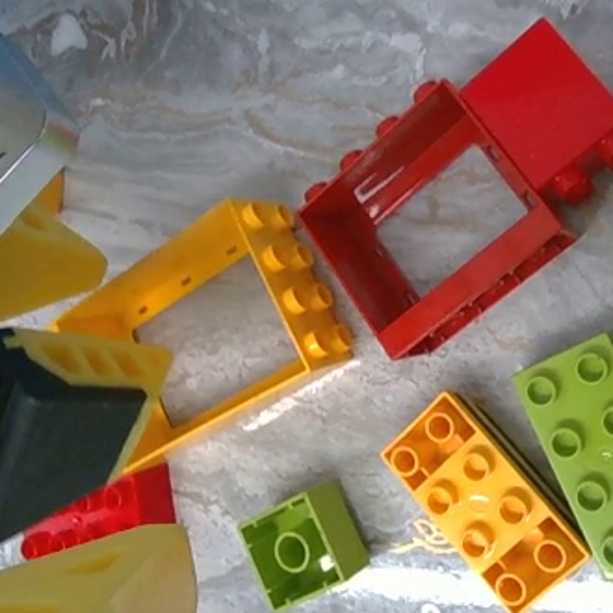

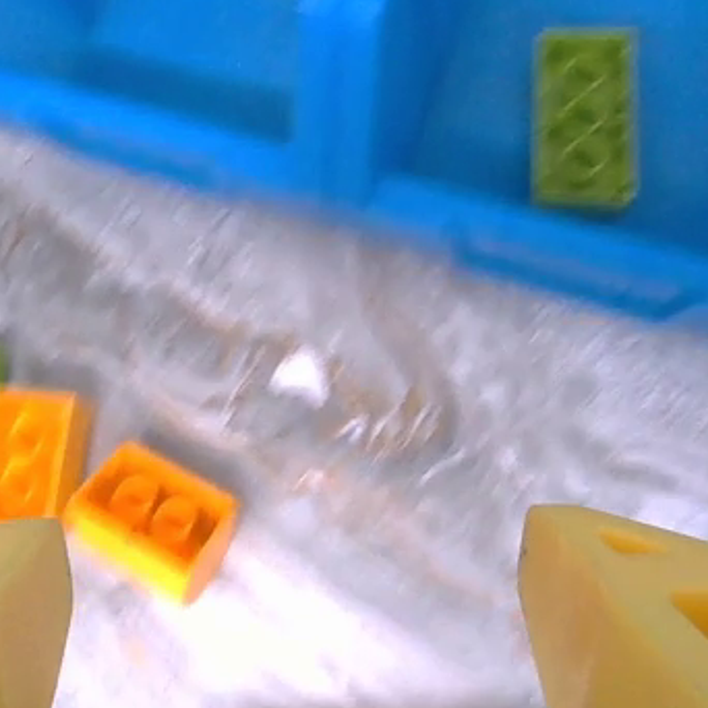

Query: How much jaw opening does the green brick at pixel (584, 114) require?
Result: 3.3 cm.
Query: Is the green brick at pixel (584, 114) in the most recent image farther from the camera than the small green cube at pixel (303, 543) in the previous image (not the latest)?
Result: Yep.
